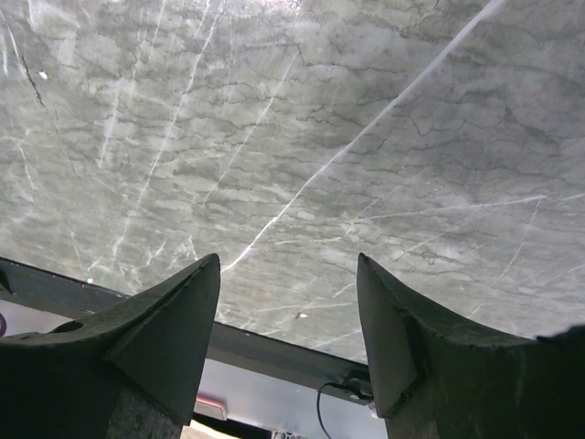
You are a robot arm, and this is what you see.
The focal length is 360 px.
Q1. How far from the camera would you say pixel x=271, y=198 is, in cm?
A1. ~20.8 centimeters

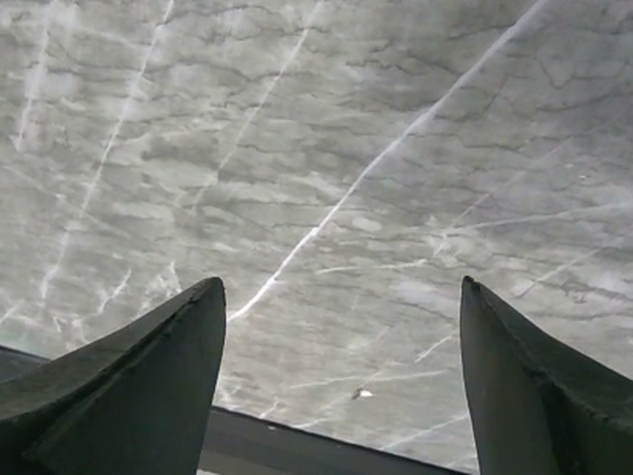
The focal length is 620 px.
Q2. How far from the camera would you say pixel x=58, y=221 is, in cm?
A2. ~26.4 centimeters

